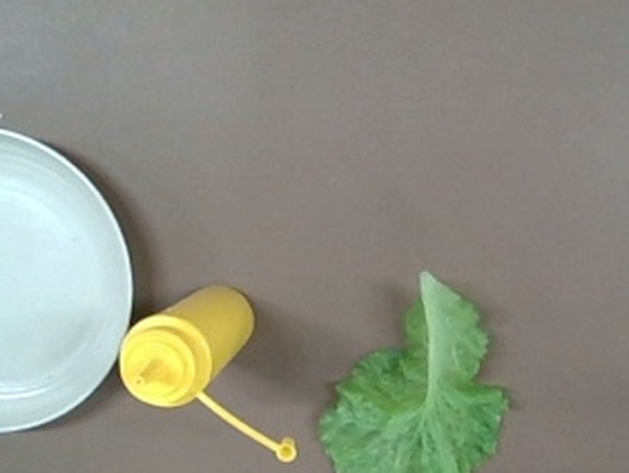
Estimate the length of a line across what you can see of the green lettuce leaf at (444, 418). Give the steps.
Real span: about 10.6 cm
Opposite edges: (362, 362), (492, 452)
Span in pixels = sqrt((492 - 362)^2 + (452 - 362)^2) = 158 px
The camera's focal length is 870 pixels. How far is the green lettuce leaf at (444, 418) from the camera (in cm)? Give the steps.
Depth = focal length * real span / span in pixels = 870 * 10.6 / 158 = 58.4 cm
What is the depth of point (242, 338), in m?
0.530
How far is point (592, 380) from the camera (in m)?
0.576
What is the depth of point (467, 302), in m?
0.571
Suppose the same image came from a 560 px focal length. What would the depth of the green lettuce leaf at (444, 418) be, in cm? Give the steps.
Depth = focal length * real span / span in pixels = 560 * 10.6 / 158 = 37.6 cm
